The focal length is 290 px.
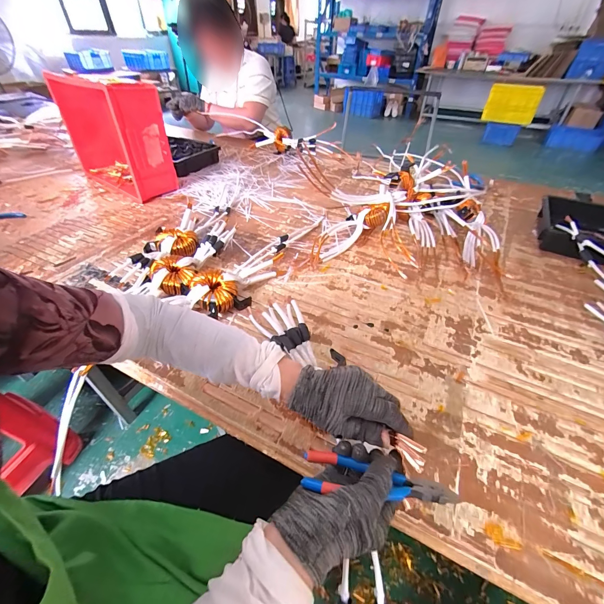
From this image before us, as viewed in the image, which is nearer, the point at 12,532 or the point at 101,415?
the point at 12,532

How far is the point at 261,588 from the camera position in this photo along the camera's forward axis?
0.691 feet

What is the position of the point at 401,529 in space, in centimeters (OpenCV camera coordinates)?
(11.8, 27.0, 34.3)

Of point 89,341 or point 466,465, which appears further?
point 466,465

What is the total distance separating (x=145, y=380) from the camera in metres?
0.469

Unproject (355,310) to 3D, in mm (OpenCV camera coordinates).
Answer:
(107, 16, 584)

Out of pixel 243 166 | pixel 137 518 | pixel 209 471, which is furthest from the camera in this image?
pixel 243 166

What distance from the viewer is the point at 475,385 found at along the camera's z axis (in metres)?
0.466

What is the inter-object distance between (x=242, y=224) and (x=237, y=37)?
3.541 feet

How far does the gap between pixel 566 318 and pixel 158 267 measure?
82.6 centimetres

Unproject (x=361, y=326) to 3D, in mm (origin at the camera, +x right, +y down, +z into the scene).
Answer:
(114, 47, 552)

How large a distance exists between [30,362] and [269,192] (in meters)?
0.831

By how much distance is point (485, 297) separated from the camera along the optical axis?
24.50 inches

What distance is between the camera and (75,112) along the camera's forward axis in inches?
37.17

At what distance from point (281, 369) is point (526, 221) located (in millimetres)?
902

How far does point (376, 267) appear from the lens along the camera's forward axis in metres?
0.686

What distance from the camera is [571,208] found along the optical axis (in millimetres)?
842

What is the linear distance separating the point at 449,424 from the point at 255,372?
0.970ft

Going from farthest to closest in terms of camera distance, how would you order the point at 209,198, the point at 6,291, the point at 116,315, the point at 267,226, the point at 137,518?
the point at 209,198, the point at 267,226, the point at 137,518, the point at 116,315, the point at 6,291

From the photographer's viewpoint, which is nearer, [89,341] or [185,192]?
[89,341]

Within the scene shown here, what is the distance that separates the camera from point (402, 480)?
11.53 inches

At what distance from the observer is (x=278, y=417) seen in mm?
423

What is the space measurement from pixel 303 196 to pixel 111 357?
79.2 centimetres
